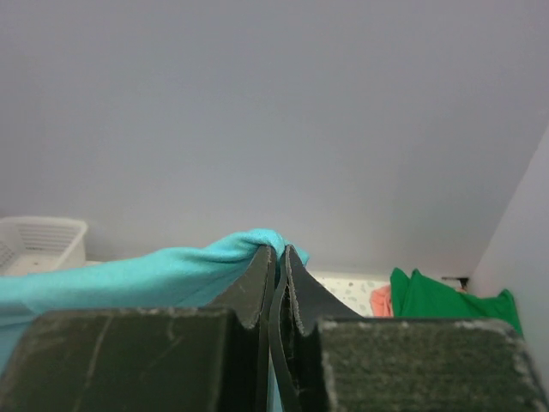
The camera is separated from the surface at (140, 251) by 89.8 cm.
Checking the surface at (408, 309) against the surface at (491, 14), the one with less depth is the surface at (491, 14).
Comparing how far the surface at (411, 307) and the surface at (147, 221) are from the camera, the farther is the surface at (147, 221).
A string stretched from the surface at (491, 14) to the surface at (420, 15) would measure 9.6 cm.
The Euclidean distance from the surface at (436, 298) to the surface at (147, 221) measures 67.2 cm.
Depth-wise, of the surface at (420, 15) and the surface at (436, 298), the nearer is the surface at (420, 15).
